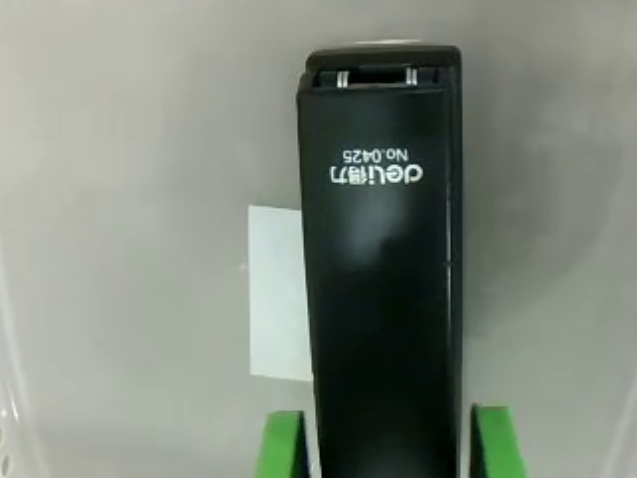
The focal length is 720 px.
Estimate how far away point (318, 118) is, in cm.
12.4
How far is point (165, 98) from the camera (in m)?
0.160
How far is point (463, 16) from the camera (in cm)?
14.8
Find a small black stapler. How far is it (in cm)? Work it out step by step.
Pixel: (380, 336)
Edge pixels: (308, 322), (461, 322)
Size in the image = 461 - 308 = 153 px
Real size ≈ 2.7 cm
Distance = focal length × real size / size in the image = 720 × 2.7 / 153 = 12.7 cm
